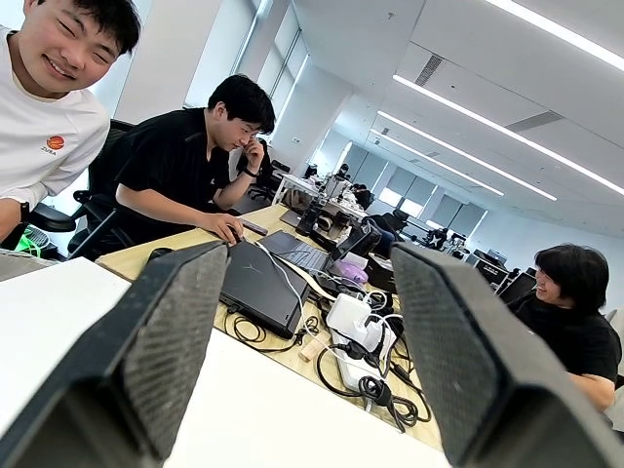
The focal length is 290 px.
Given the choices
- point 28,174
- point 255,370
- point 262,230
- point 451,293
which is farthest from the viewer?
point 262,230

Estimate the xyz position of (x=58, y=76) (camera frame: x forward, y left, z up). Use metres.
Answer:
(0.566, 0.485, 0.319)

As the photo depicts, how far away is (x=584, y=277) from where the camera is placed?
1.046 m

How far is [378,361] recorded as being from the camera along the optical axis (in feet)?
1.953

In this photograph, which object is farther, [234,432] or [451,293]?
[234,432]

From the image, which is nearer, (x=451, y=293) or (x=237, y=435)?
(x=451, y=293)

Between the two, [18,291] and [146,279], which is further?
[18,291]

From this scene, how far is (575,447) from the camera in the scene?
4.1 centimetres

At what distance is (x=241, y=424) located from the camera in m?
0.372

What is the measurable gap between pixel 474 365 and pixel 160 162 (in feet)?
3.370

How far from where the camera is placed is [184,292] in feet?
0.231

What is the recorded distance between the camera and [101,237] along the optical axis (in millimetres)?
975

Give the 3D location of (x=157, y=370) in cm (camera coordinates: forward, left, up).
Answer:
(6.1, 3.1, -2.6)

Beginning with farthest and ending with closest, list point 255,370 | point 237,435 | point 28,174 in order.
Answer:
point 28,174 > point 255,370 > point 237,435

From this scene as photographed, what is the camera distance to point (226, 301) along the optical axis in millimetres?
598

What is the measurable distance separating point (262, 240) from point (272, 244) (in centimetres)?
3.8

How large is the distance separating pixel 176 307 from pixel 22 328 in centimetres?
43.9

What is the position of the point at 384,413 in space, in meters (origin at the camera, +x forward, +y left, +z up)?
(0.518, -0.131, -0.301)

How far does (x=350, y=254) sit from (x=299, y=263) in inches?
8.37

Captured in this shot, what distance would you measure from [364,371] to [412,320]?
520 mm

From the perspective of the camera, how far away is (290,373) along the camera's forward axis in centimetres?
49.5

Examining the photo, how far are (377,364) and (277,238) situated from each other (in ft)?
2.192

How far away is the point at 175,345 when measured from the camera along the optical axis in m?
0.068
